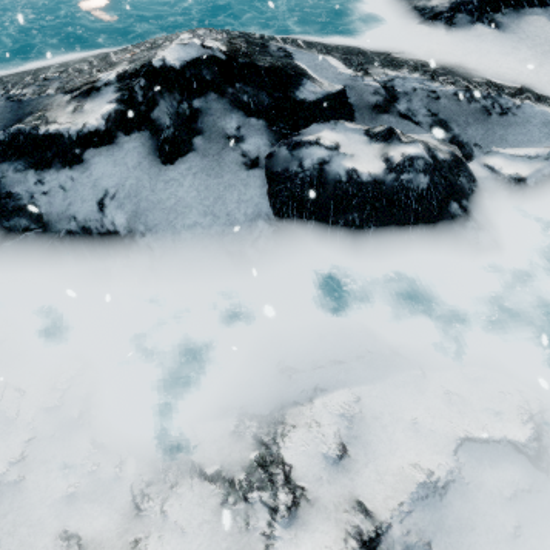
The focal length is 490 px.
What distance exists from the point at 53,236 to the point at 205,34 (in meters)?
2.89

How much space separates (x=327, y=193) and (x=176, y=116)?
1720 mm

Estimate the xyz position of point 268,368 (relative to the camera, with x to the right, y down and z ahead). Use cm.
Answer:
(-8, 75, 399)

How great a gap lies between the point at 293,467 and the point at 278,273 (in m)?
1.89

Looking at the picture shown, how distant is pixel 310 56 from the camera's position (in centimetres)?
615

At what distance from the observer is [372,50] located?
7.41m

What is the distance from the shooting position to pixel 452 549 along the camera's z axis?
326cm

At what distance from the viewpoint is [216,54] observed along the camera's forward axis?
5.33 meters

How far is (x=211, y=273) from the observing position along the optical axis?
4.54 meters

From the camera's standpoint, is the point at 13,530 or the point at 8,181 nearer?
the point at 13,530

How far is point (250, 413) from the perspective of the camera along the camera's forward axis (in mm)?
3671

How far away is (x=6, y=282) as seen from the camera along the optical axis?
4.19 m

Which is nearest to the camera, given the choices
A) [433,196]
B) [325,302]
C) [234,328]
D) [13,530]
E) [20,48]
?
[13,530]

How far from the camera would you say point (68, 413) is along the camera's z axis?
3.48 m

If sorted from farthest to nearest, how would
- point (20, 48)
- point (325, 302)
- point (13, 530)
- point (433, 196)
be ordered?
point (20, 48) > point (433, 196) > point (325, 302) > point (13, 530)

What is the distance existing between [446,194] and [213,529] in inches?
149

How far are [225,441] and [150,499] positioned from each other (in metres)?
0.65

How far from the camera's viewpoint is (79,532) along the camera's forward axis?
2.93 meters

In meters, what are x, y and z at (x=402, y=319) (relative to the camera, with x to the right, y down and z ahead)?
(1.10, 0.40, 4.68)

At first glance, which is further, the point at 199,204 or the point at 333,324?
the point at 199,204

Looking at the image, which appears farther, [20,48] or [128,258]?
[20,48]

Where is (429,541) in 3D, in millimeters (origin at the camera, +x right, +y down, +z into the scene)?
(905, 1625, 3230)

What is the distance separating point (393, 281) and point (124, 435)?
2.83 m
